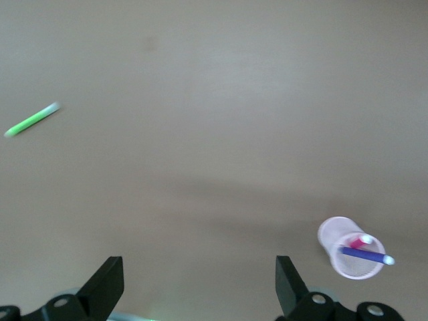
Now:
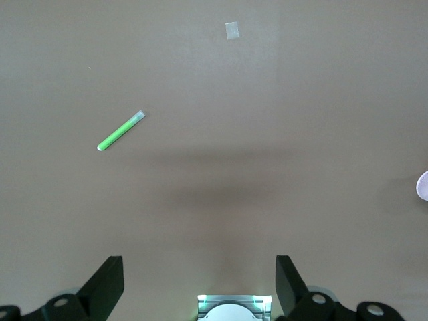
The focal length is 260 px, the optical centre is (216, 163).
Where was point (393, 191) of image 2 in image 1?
[296, 234]
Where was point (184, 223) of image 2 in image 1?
[81, 224]
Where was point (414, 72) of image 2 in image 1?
[322, 113]
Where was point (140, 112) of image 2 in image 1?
[53, 104]
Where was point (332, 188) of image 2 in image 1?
[232, 218]
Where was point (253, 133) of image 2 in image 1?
[158, 145]
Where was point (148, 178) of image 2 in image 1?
[53, 171]
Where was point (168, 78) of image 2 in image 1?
[84, 78]
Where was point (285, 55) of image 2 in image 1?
[196, 75]
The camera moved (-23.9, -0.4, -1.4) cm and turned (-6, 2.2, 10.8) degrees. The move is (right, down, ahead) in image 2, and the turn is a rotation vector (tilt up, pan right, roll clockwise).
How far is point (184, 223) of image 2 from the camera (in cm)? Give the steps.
Match in image 1: (81, 224)
Lens distortion: small
With the camera's turn undone = (81, 224) rotated by (6, -2.2, -10.8) degrees = (83, 222)
Parallax in x = 83 − 184 = -101 px
Pixels from centre = 83 − 216 = -133 px
Depth = (focal length × move right − pixels from centre × move ahead) ÷ parallax = (260 × (-23.9) − (-133) × (-1.4)) ÷ (-101) = (-6214 − 186.2) ÷ (-101) = -6400.2 ÷ (-101) = 63.4 cm
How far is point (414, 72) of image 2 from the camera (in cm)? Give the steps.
Match in image 1: (322, 113)
Lens distortion: small
With the camera's turn undone = (322, 113) rotated by (6, -2.2, -10.8) degrees = (300, 67)
Parallax in x = 300 − 414 = -114 px
Pixels from centre = 300 − 216 = 84 px
Depth = (focal length × move right − pixels from centre × move ahead) ÷ parallax = (260 × (-23.9) − 84 × (-1.4)) ÷ (-114) = (-6214 − (-117.6)) ÷ (-114) = -6096.4 ÷ (-114) = 53.5 cm
